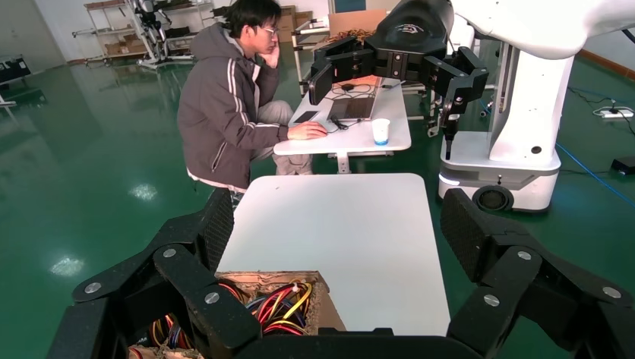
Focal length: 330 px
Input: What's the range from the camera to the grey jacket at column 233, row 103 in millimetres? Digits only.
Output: 1205
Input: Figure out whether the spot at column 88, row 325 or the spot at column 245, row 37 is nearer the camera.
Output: spot at column 88, row 325
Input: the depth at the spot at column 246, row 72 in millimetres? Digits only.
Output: 1255
